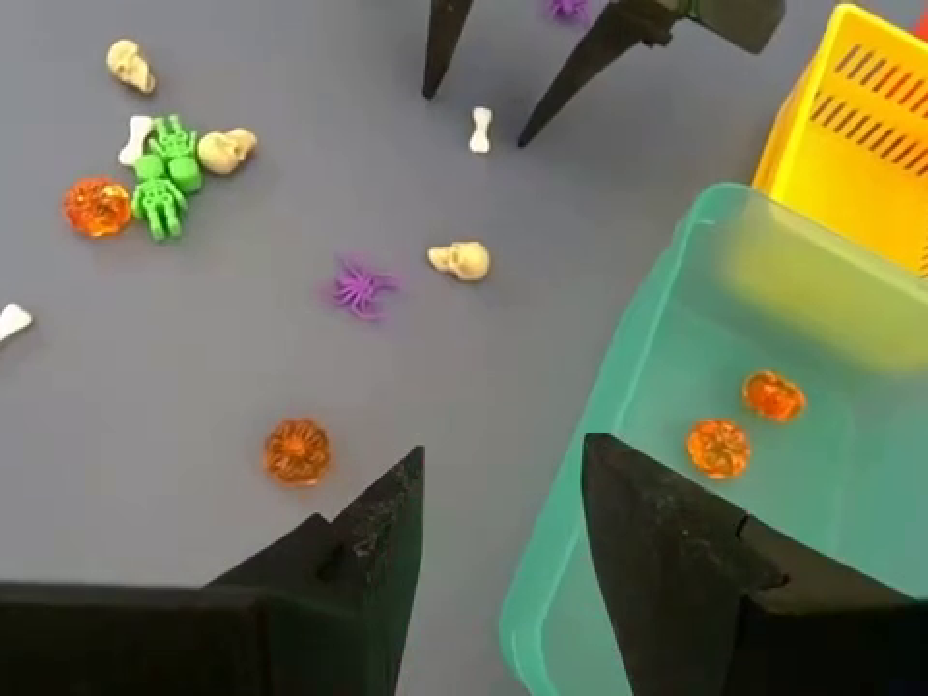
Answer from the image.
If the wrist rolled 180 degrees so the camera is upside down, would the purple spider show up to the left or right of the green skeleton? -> Left.
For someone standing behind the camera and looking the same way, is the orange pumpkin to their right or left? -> Left.
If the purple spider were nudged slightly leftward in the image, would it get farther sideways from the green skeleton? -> No.
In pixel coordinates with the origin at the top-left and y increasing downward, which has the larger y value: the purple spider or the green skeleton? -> The purple spider.
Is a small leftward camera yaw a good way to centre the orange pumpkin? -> Yes.
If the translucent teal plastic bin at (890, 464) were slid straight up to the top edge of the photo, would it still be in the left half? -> No.
